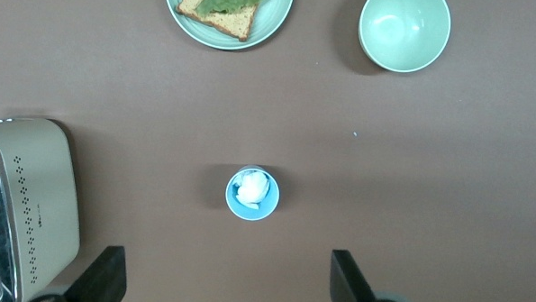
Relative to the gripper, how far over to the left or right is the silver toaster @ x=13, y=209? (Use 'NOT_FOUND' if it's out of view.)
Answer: 27.6 cm to the left, roughly.
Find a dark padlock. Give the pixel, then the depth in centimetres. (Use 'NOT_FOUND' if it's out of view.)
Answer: NOT_FOUND
